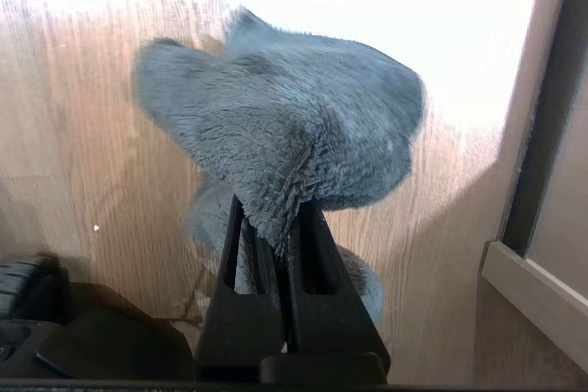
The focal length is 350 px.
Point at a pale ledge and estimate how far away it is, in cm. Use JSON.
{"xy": [531, 294], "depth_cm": 43.0}
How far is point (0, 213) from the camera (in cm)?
51.4
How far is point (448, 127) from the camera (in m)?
0.460
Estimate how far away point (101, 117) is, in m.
0.462
